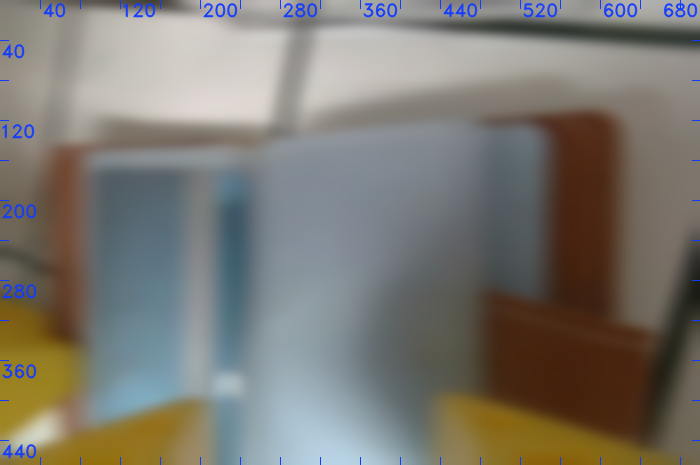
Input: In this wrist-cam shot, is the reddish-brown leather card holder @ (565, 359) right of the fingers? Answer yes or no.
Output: Yes.
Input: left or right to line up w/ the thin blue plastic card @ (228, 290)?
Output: Left.
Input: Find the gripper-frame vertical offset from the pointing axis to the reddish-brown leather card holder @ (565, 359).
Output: 0.004 meters up.
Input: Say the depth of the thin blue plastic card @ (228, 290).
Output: About 0.139 meters.
